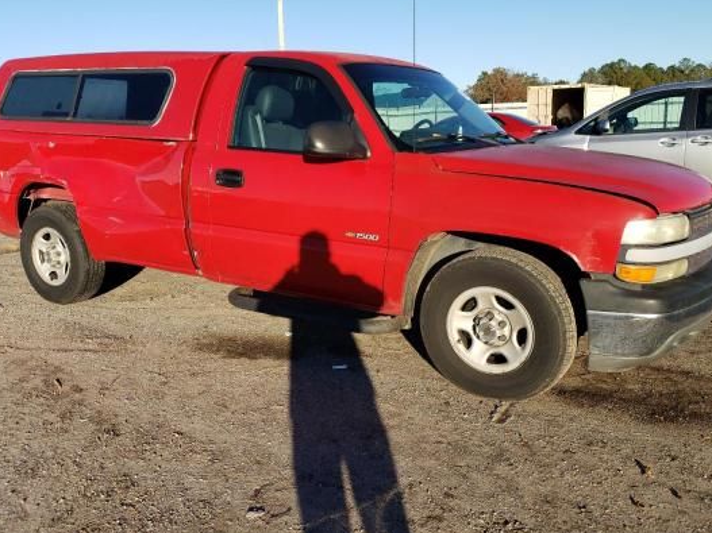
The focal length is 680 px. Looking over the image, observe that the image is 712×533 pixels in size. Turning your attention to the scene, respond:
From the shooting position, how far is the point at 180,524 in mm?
2690

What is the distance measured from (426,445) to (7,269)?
17.9 feet

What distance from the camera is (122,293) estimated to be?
6005 mm

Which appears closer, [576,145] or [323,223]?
[323,223]

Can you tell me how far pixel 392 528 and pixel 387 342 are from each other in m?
2.15

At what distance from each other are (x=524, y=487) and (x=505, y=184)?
152cm

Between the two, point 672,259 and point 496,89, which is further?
point 496,89

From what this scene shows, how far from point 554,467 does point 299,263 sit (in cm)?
192

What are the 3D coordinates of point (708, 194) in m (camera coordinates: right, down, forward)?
(2.03, -0.41, 3.89)

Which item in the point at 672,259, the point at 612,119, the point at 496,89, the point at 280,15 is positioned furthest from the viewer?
the point at 496,89

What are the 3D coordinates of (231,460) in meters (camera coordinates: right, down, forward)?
(-0.58, 0.90, 3.17)

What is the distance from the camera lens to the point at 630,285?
339 centimetres

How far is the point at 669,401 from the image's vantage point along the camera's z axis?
377 centimetres

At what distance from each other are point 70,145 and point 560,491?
4179 mm

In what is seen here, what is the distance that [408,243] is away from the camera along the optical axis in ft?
12.5

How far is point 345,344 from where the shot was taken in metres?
4.68

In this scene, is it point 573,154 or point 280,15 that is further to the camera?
point 280,15

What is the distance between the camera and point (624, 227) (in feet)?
10.7

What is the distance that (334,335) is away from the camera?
4.87m

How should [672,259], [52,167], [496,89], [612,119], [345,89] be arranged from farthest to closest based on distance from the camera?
[496,89], [612,119], [52,167], [345,89], [672,259]

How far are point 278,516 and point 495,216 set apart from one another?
1826 mm

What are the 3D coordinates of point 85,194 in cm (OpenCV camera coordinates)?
(-202, -54, 505)

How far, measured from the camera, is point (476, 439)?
3352 millimetres
